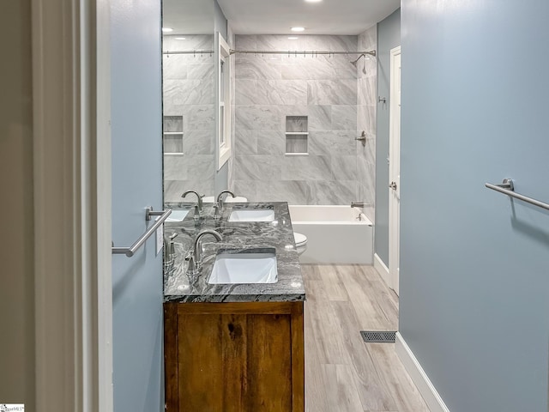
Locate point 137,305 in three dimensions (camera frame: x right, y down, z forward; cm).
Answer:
(-39, 28, 160)

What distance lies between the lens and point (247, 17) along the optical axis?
5047 mm

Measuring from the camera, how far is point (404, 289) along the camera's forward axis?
3225 mm

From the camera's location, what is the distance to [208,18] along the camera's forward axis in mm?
3600

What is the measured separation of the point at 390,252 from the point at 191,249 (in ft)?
8.68

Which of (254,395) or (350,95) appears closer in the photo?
(254,395)

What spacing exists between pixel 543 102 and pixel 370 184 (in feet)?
13.4

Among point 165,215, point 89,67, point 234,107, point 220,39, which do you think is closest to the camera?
point 89,67

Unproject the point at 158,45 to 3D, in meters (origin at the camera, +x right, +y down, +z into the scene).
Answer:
(-0.37, -0.52, 1.83)

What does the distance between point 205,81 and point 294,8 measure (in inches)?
67.1

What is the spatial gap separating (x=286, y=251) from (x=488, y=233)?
39.1 inches

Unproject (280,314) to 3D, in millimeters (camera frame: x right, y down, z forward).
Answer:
(20, 396, 2070)

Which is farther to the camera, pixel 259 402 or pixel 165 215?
pixel 259 402

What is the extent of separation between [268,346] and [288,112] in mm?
4459

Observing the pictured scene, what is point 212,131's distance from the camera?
3703 millimetres

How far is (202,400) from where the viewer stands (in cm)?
210

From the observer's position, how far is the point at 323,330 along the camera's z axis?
3.83m

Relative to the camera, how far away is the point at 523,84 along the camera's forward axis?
1749 millimetres

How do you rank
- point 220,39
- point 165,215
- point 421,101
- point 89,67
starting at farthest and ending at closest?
1. point 220,39
2. point 421,101
3. point 165,215
4. point 89,67

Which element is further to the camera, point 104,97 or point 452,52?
point 452,52

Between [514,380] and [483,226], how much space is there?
547mm

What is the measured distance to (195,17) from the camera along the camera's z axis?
118 inches

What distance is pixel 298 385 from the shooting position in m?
2.09
